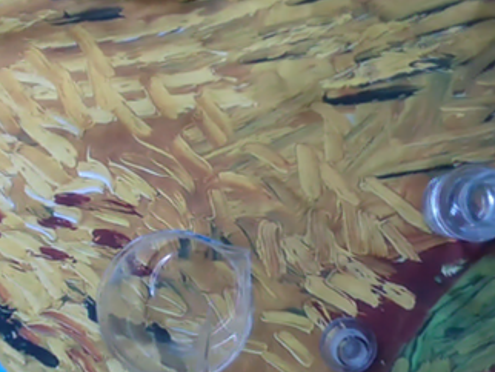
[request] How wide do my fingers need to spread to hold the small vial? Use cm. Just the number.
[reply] 3.9
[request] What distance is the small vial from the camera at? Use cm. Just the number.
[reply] 47.2
